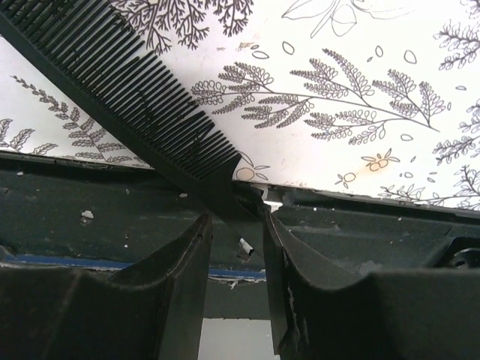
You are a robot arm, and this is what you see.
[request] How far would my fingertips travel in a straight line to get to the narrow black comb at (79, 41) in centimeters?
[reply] Around 9.9 cm to the narrow black comb.
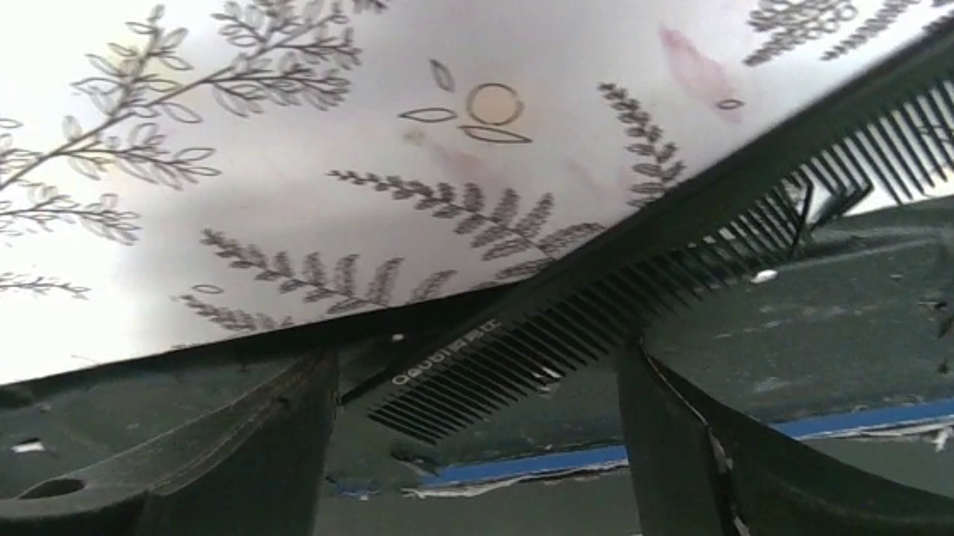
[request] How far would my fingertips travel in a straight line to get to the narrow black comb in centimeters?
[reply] Around 9.6 cm to the narrow black comb.
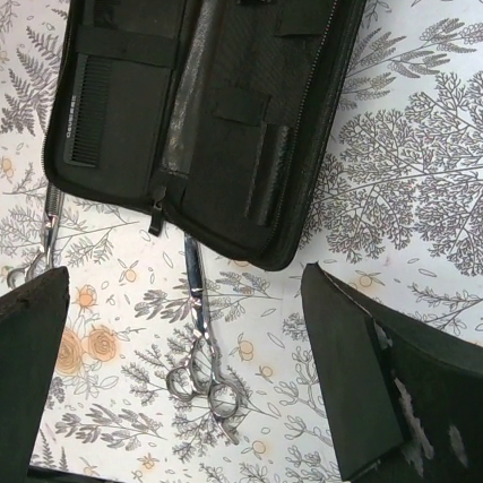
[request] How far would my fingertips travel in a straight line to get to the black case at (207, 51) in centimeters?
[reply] Around 17.9 cm to the black case.
